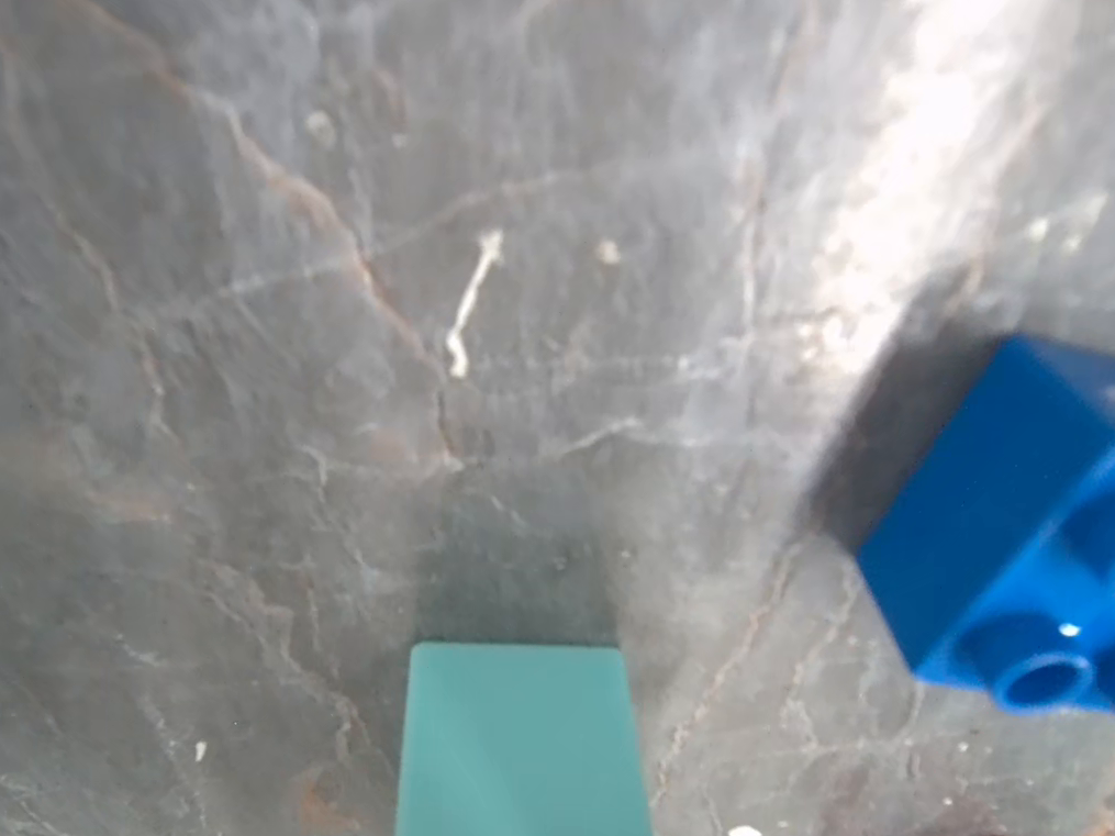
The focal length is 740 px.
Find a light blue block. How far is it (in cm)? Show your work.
Pixel: (524, 817)
Edge pixels: (400, 782), (645, 790)
Span in pixels = √((645 - 400)² + (790 - 782)²) = 245 px
Actual span ≈ 3.1 cm
Distance = focal length · actual span / span in pixels = 740 · 3.1 / 245 = 9.4 cm
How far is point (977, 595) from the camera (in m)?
0.08
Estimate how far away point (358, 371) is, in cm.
8.3
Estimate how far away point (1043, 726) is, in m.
0.12
